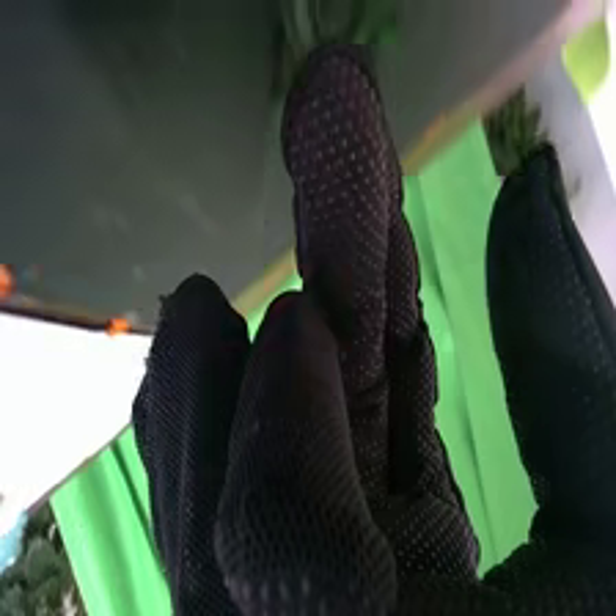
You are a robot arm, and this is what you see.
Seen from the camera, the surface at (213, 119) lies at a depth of 10 centimetres.
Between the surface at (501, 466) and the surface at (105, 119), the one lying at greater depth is the surface at (501, 466).
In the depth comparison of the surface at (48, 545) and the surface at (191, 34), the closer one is the surface at (191, 34).
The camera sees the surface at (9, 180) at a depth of 8 centimetres.
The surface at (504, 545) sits 129 centimetres from the camera.
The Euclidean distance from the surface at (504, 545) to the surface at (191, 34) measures 159 centimetres.
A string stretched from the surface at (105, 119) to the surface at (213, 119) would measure 3 centimetres.
